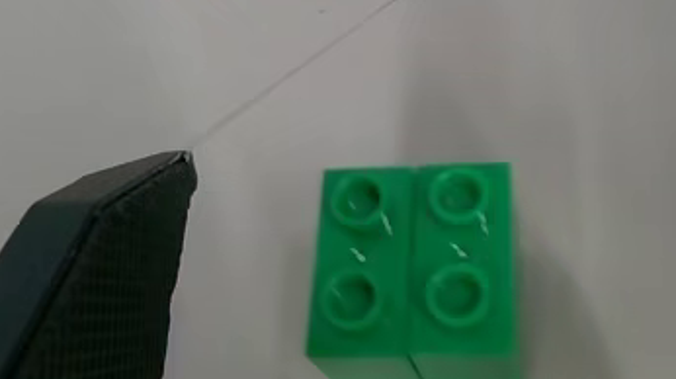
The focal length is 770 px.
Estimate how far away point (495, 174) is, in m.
0.123
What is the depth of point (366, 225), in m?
0.121
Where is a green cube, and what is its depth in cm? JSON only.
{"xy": [415, 321], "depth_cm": 11.4}
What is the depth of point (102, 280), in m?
0.071
